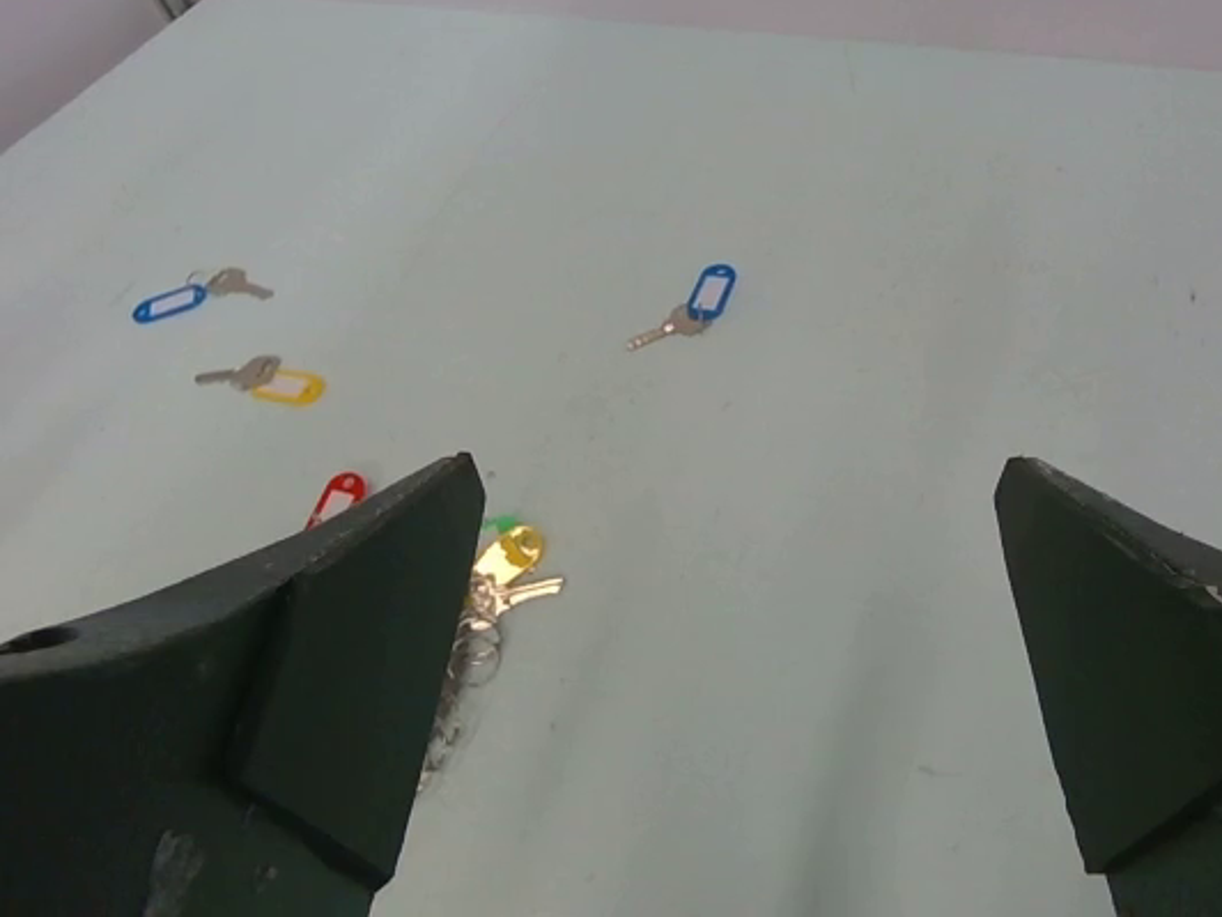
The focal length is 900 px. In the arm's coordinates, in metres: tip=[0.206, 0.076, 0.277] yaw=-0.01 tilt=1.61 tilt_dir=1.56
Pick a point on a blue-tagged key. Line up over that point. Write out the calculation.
Blue-tagged key: at (713, 290)
Spot straight below the gripper: (821, 865)
Gap right in the image ≈ -0.050 m
Gap up in the image ≈ 0.317 m
Image right, in the arm's axes = (cos(yaw), sin(yaw)) = (cos(-0.01), sin(-0.01)) = (1.000, -0.010)
Image up, in the arm's axes = (-sin(yaw), cos(yaw)) = (0.010, 1.000)
Move = gap right × image right + gap up × image up = -0.050 × (1.000, -0.010) + 0.317 × (0.010, 1.000) = (-0.047, 0.318) m
New position = tip + move = (0.206, 0.076) + (-0.047, 0.318) = (0.159, 0.394) m
Distance to move = √((-0.047)² + 0.318²) = 0.321 m
Lined up before the move (within 0.02 m)? 0.321 ≥ 0.02, so no
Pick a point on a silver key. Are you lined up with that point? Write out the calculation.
Silver key: at (681, 325)
Spot straight below the gripper: (821, 865)
Gap right in the image ≈ -0.069 m
Gap up in the image ≈ 0.290 m
Image right, in the arm's axes = (cos(yaw), sin(yaw)) = (cos(-0.01), sin(-0.01)) = (1.000, -0.010)
Image up, in the arm's axes = (-sin(yaw), cos(yaw)) = (0.010, 1.000)
Move = gap right × image right + gap up × image up = -0.069 × (1.000, -0.010) + 0.290 × (0.010, 1.000) = (-0.066, 0.291) m
New position = tip + move = (0.206, 0.076) + (-0.066, 0.291) = (0.140, 0.367) m
Distance to move = √((-0.066)² + 0.291²) = 0.298 m
Lined up (within 0.02 m)? 0.298 ≥ 0.02, so no
